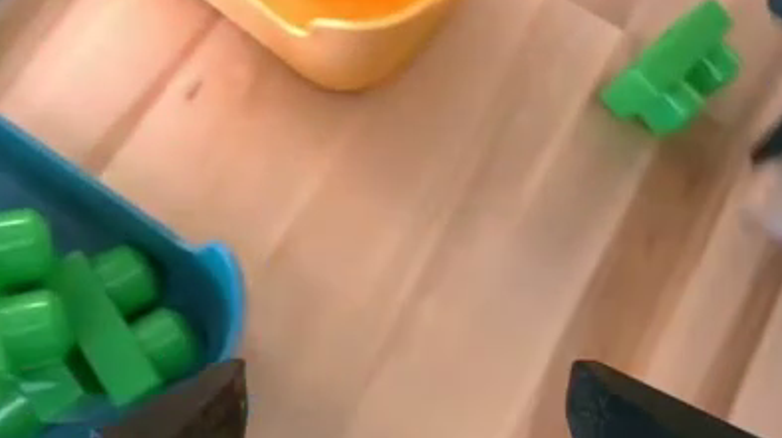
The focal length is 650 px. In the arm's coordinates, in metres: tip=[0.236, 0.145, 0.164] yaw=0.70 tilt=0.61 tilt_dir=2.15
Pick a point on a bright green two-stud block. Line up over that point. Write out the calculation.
Bright green two-stud block: pixel (685, 68)
Spot straight below the gripper: (353, 428)
Offset right in the image ≈ 0.157 m
Offset up in the image ≈ 0.166 m
Image right, in the arm's axes = (cos(yaw), sin(yaw)) = (cos(0.70), sin(0.70)) = (0.765, 0.644)
Image up, in the arm's axes = (-sin(yaw), cos(yaw)) = (-0.644, 0.765)
Move = offset right · image right + offset up · image up = 0.157 · (0.765, 0.644) + 0.166 · (-0.644, 0.765) = (0.013, 0.228) m
Goal = tip + move = (0.236, 0.145) + (0.013, 0.228) = (0.249, 0.373) m
Distance to move = √(0.013² + 0.228²) = 0.228 m
Lined up before moving (within 0.02 m)? 0.228 ≥ 0.02, so no
